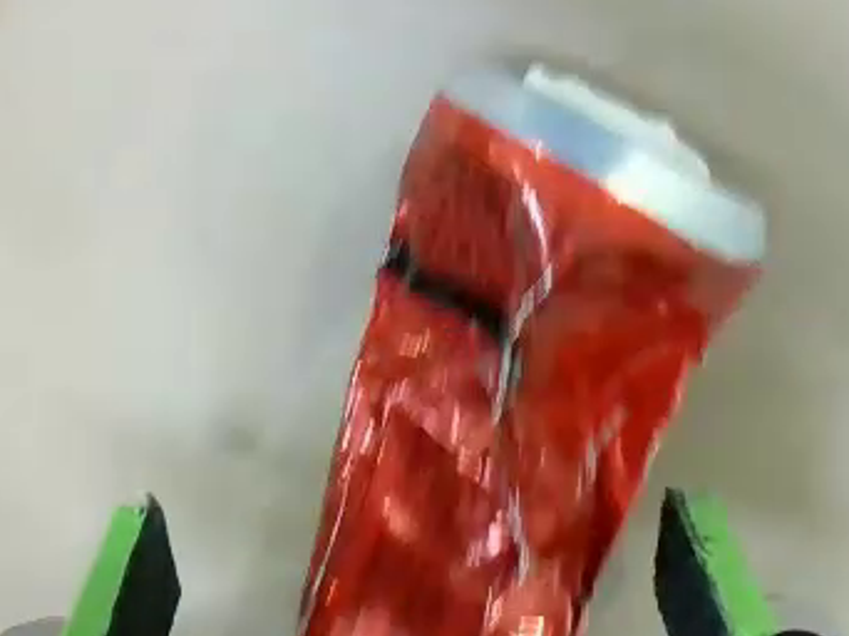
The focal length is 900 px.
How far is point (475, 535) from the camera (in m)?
0.125
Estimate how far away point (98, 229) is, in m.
0.161
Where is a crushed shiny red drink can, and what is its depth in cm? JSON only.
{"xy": [502, 445], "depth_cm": 11.9}
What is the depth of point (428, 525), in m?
0.129
